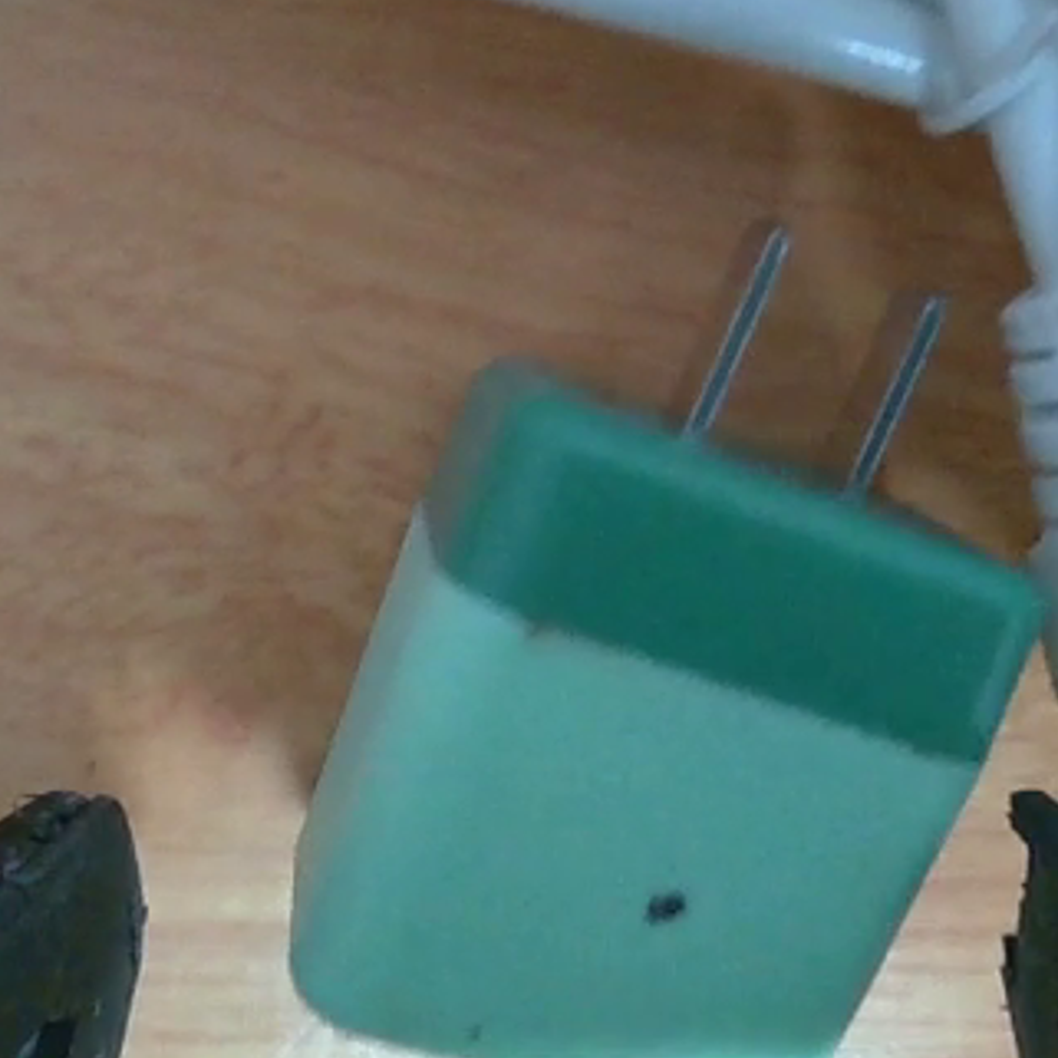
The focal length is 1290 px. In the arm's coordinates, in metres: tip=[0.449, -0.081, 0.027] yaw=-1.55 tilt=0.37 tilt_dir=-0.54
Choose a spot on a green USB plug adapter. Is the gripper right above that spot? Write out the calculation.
Green USB plug adapter: pixel (683, 687)
Where the gripper would land: (568, 868)
Error right in the image ≈ 0.004 m
Error up in the image ≈ 0.018 m
Image right, in the arm's axes = (cos(yaw), sin(yaw)) = (cos(-1.55), sin(-1.55)) = (0.021, -1.000)
Image up, in the arm's axes = (-sin(yaw), cos(yaw)) = (1.000, 0.021)
Move = error right * image right + error up * image up = 0.004 * (0.021, -1.000) + 0.018 * (1.000, 0.021) = (0.018, -0.004) m
Target = tip + move = (0.449, -0.081) + (0.018, -0.004) = (0.467, -0.085) m
Distance to move = sqrt(0.018^2 + (-0.004)^2) = 0.018 m
Lined up (within 0.02 m)? 0.018 < 0.02, so yes
